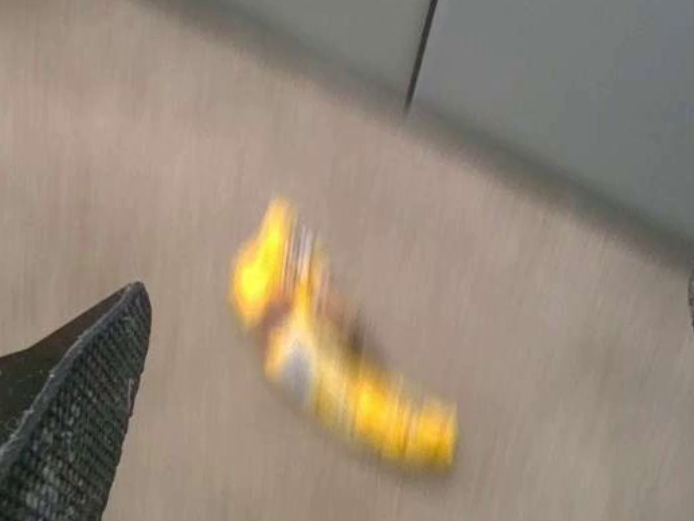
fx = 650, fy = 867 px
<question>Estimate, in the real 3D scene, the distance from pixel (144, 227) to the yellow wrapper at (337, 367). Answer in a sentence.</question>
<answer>In the real scene, pixel (144, 227) and the yellow wrapper at (337, 367) are separated by 0.192 m, point to point.</answer>
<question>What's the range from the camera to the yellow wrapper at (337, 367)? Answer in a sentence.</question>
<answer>The distance between the lens and the yellow wrapper at (337, 367) is 0.458 m.</answer>
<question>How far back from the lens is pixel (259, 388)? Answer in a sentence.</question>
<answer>Measured from the camera, pixel (259, 388) is 0.455 m away.</answer>
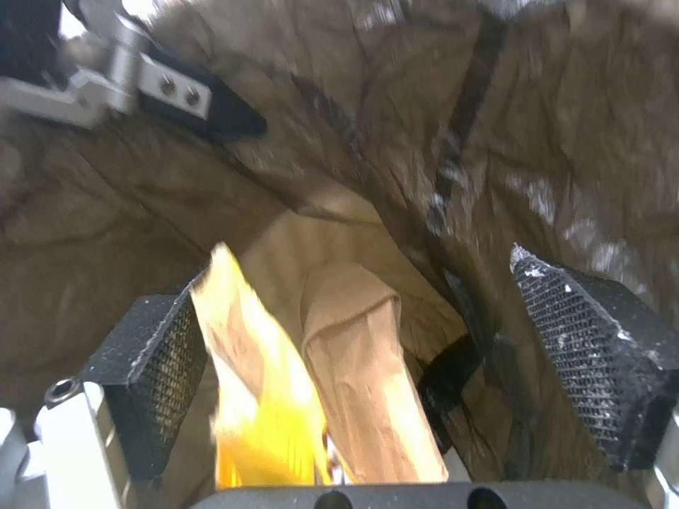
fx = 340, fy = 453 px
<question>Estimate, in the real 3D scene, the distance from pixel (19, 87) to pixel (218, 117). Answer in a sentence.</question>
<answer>In the real scene, pixel (19, 87) and pixel (218, 117) are separated by 0.070 m, point to point.</answer>
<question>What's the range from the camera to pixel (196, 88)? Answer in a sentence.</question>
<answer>The distance between the lens and pixel (196, 88) is 0.152 m.</answer>
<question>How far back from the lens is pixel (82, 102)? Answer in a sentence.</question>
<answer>Measured from the camera, pixel (82, 102) is 0.124 m away.</answer>
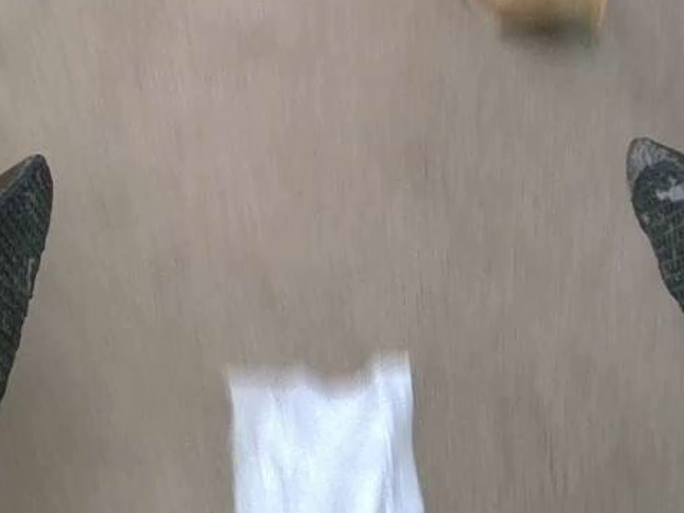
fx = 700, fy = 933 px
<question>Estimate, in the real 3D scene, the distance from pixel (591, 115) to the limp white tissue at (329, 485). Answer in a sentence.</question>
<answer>In the real scene, pixel (591, 115) and the limp white tissue at (329, 485) are separated by 0.271 m, point to point.</answer>
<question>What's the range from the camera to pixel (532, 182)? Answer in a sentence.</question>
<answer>The distance between the lens and pixel (532, 182) is 0.440 m.</answer>
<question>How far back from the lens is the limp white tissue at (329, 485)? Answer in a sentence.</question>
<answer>Measured from the camera, the limp white tissue at (329, 485) is 0.335 m away.</answer>
